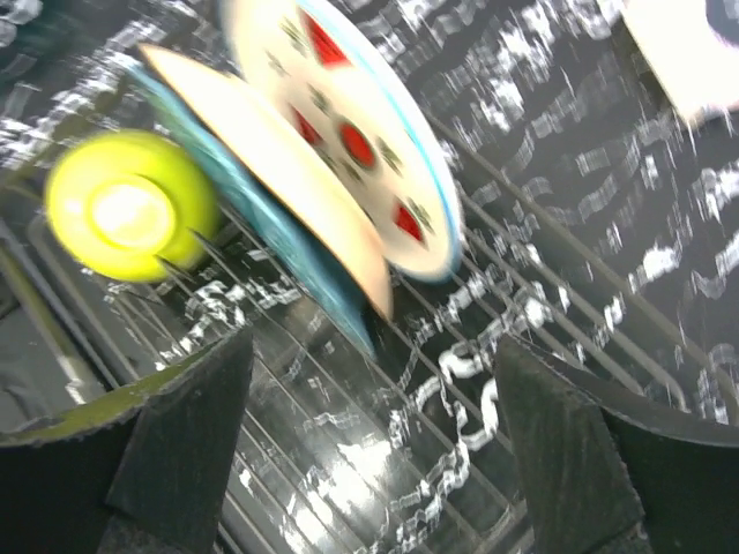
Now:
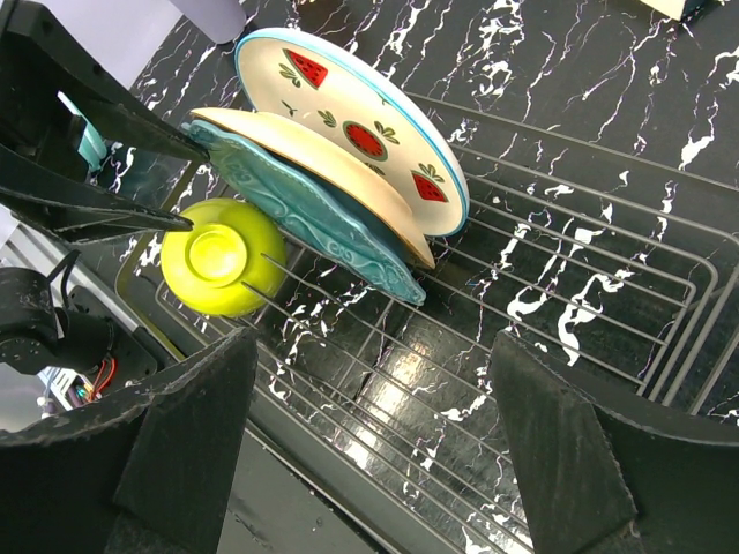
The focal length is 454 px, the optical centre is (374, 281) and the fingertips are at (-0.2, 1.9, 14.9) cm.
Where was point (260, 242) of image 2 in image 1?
[190, 212]
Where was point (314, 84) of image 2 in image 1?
[321, 62]
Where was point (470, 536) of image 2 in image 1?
out of view
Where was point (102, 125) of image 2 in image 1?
out of view
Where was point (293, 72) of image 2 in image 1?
[300, 36]
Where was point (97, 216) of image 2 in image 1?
out of view
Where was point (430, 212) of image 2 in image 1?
[397, 239]
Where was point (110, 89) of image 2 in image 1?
out of view
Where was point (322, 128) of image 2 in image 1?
[307, 106]
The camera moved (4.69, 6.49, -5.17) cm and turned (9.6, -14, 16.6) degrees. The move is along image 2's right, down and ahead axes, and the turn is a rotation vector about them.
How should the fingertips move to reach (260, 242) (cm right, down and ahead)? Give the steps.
Match in image 1: (190, 212)
Lens distortion: small
Corrected for the turn = (190, 212) rotated by (-9.6, 14, -16.6) degrees = (308, 326)
Disparity in y = 326 - 242 = 84 px
Pixels from centre = 326 - 281 = 45 px
Depth = (focal length * move down - pixels from centre * move ahead) / disparity = (454 * 6.49 - 45 * (-5.17)) / 84 = (2946.46 - (-232.65)) / 84 = 3179.11 / 84 = 37.8 cm
Right of the camera = (x - centre x) * depth / focal length = (260 - 374) * 37.8 / 454 = -9.5 cm
Down from the camera = (y - centre y) * depth / focal length = (242 - 281) * 37.8 / 454 = -3.2 cm
Offset = (right, down, depth) - fingertips = (-9.5, -3.2, 37.8) - (-0.2, 1.9, 14.9) = (-9.3, -5.1, 22.9) cm
Is that point where the fingertips would close? no
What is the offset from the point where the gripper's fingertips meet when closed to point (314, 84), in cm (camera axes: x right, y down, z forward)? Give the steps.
Match in image 1: (321, 62)
Lens distortion: small
Corrected for the turn = (321, 62) rotated by (-9.6, 14, -16.6) degrees = (385, 158)
Disparity in y = 158 - 84 = 74 px
Pixels from centre = 158 - 281 = -123 px
Depth = (focal length * move down - pixels from centre * move ahead) / disparity = (454 * 6.49 - (-123) * (-5.17)) / 74 = (2946.46 - 635.91) / 74 = 2310.55 / 74 = 31.2 cm
Right of the camera: about -4.1 cm
Down from the camera: about -13.7 cm
Offset = (right, down, depth) - fingertips = (-4.1, -13.7, 31.2) - (-0.2, 1.9, 14.9) = (-3.9, -15.6, 16.3) cm
Is that point where the fingertips would close? no
